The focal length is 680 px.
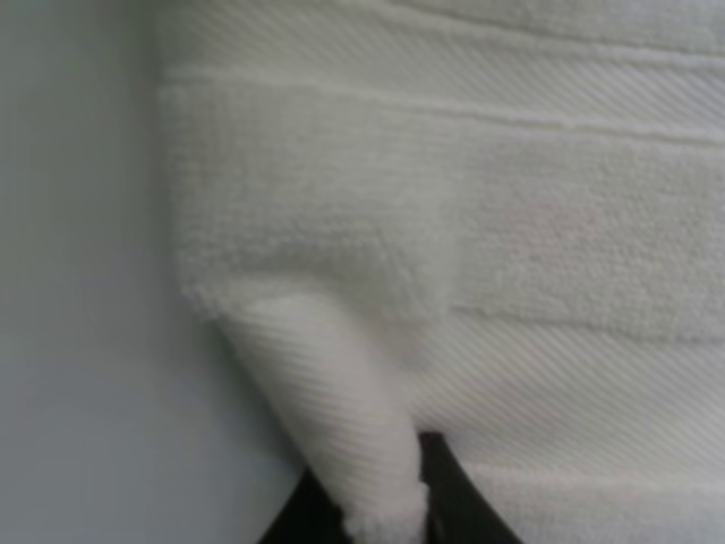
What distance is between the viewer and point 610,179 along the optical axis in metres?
0.099

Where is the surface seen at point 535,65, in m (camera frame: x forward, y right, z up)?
(0.095, 0.024, 0.029)

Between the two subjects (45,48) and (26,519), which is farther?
(26,519)

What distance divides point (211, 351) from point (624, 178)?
2.62 inches

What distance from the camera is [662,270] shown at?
0.101 meters

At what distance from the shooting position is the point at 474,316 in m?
0.102

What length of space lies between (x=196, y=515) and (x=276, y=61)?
0.243 feet

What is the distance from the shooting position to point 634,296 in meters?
0.102

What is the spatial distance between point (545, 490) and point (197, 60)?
0.275 feet

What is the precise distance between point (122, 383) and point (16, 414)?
0.018 meters

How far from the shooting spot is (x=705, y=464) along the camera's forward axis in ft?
0.372

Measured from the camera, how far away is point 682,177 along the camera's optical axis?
0.325ft

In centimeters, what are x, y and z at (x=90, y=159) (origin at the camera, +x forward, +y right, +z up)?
(9.6, -3.8, 1.6)

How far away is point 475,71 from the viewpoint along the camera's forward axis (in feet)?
0.310

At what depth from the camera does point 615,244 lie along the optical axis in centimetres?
10.0

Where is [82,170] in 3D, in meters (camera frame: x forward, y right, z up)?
(0.096, -0.039, 0.015)

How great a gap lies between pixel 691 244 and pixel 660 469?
0.038 m

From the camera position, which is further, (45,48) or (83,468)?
(83,468)

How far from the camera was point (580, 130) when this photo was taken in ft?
0.317

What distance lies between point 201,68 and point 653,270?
0.070 metres
